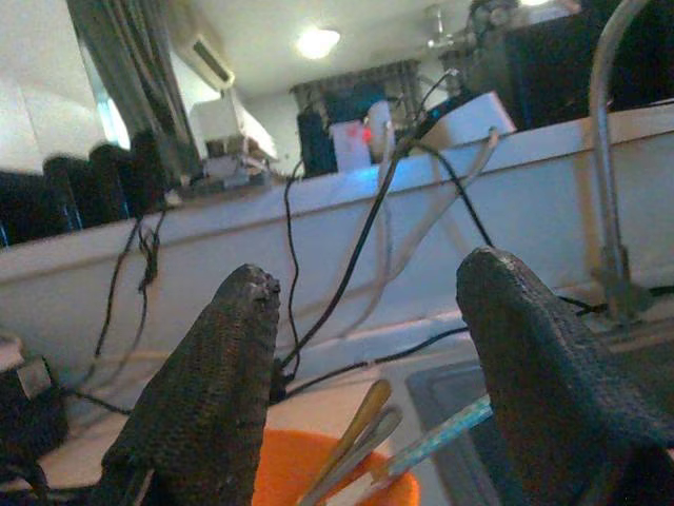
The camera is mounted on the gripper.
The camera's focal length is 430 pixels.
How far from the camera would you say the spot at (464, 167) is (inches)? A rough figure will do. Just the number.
19
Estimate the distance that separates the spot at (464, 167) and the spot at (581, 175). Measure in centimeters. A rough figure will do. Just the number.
15
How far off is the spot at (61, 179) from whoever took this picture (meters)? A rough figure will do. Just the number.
0.56
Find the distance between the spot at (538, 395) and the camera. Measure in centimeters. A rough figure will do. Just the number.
7
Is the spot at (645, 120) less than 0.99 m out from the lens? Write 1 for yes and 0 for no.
1
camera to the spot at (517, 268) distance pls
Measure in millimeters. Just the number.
88
